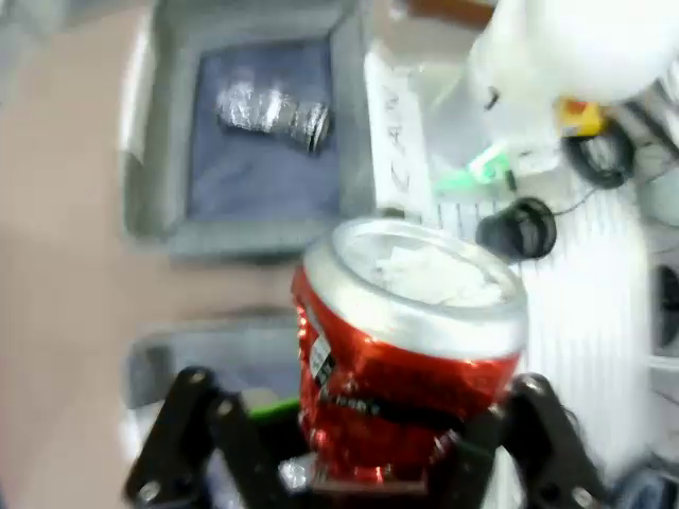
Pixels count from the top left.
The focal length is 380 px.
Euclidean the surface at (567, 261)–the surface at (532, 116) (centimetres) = 25.9
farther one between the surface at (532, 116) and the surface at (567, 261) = surface at (567, 261)
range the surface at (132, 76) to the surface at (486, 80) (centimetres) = 36.3
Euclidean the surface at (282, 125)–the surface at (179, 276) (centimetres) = 18.5
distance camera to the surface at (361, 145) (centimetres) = 36.6
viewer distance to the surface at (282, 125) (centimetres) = 35.2
